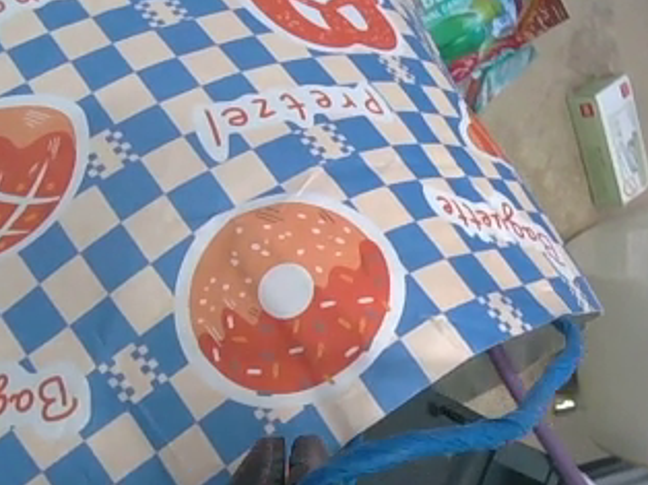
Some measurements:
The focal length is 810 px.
<question>Next: overall length of the small pale green packet seen at (613,141). Measure in centimetres.</question>
<answer>12.1 cm.</answer>
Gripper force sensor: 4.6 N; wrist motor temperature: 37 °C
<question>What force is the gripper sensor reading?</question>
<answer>The gripper force sensor reads 4.6 N.</answer>
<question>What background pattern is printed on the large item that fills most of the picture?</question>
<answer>It has a blue and cream checkered pattern.</answer>
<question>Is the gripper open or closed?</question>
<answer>The gripper looks closed or nearly closed, with its dark tips close together.</answer>
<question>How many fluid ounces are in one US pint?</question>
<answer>16 US fluid ounces</answer>
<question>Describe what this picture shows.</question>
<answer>A large printed sheet or bag with pictures of baked goods lies in front of the gripper, with a blue cord along its edge and a small box and some colourful packaging off to the right.</answer>
